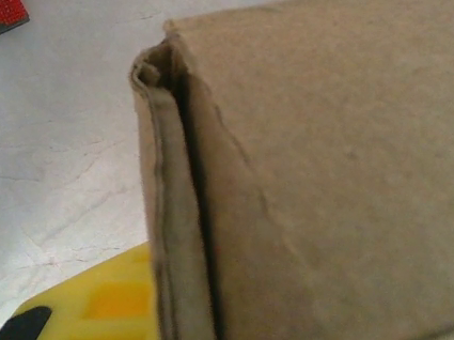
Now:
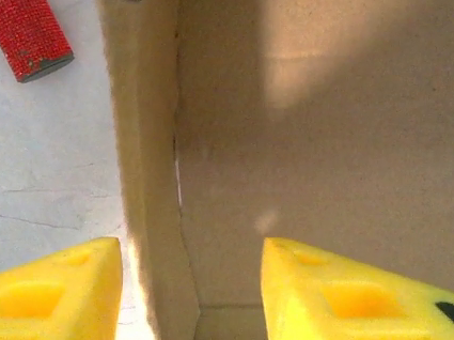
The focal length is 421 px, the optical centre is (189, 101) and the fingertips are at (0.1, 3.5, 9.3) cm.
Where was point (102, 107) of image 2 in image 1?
[58, 66]
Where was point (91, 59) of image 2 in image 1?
[47, 19]
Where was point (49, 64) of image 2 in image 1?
[6, 29]
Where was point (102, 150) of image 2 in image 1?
[59, 107]
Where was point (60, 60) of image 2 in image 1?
[16, 24]
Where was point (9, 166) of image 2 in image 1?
out of view
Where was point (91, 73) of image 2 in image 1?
[47, 33]
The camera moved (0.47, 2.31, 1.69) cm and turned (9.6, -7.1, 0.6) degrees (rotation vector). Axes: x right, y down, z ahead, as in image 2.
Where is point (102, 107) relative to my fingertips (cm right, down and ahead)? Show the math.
Match in image 1: (58, 66)
Lens distortion: small
With the camera's turn undone = (58, 66) rotated by (-9.6, 7.1, -0.6) degrees = (113, 138)
Disparity in y = 138 - 107 = 31 px
Pixels from centre = 138 - 101 = 37 px
Depth = (focal length * move down - pixels from centre * move ahead) / disparity = (421 * 2.31 - 37 * 1.69) / 31 = (972.51 - 62.53) / 31 = 909.98 / 31 = 29.4 cm
Right of the camera = (x - centre x) * depth / focal length = (102 - 189) * 29.4 / 421 = -6.1 cm
Down from the camera = (y - centre y) * depth / focal length = (107 - 101) * 29.4 / 421 = 0.4 cm
From the fingertips = (right, down, depth) - fingertips = (-6.1, 0.4, 29.4) - (0.1, 3.5, 9.3) = (-6.2, -3.1, 20.1) cm
Between the fingers? no
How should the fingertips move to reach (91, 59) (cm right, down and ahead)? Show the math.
Match in image 1: (47, 19)
Lens distortion: small
With the camera's turn undone = (47, 19) rotated by (-9.6, 7.1, -0.6) degrees = (105, 93)
Disparity in y = 93 - 59 = 34 px
Pixels from centre = 93 - 101 = -8 px
Depth = (focal length * move down - pixels from centre * move ahead) / disparity = (421 * 2.31 - (-8) * 1.69) / 34 = (972.51 - (-13.52)) / 34 = 986.03 / 34 = 29.0 cm
Right of the camera = (x - centre x) * depth / focal length = (91 - 189) * 29.0 / 421 = -6.8 cm
Down from the camera = (y - centre y) * depth / focal length = (59 - 101) * 29.0 / 421 = -2.9 cm
From the fingertips = (right, down, depth) - fingertips = (-6.8, -2.9, 29.0) - (0.1, 3.5, 9.3) = (-6.9, -6.4, 19.7) cm
Between the fingers? no
